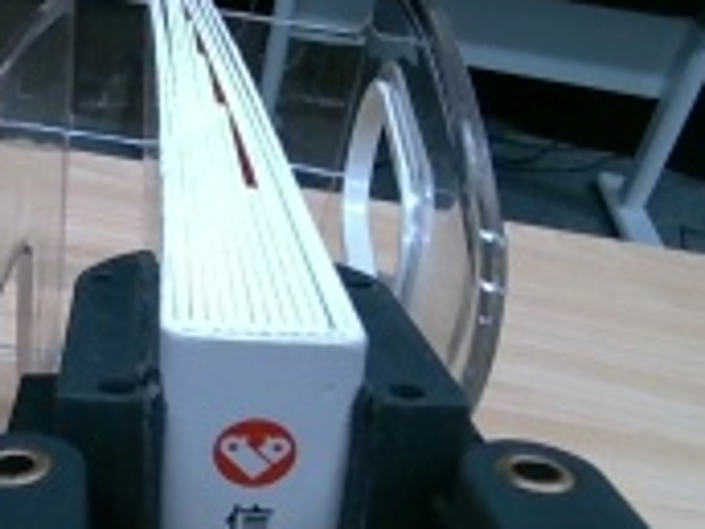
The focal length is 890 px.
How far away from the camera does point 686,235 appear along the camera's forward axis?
193.4 cm

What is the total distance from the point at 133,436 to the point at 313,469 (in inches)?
0.65

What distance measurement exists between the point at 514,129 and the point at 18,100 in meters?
1.93

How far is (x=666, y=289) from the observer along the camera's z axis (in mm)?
412

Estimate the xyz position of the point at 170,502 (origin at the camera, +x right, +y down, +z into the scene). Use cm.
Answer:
(-1.7, 2.2, 7.9)

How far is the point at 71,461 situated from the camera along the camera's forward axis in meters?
0.07

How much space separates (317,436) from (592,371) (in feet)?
0.93

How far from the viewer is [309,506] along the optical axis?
0.08 metres

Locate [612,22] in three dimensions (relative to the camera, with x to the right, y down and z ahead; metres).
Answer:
(0.449, -0.432, 1.760)

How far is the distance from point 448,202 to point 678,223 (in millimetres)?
1938

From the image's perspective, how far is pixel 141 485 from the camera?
7.6 cm

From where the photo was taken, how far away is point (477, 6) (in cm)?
173.0

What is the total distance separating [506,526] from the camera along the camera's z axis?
69mm

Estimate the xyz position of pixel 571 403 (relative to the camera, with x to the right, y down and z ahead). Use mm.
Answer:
(73, 49, 331)

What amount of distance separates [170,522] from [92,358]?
0.02m

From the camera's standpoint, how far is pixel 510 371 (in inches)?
13.38

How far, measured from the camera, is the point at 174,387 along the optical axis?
75mm
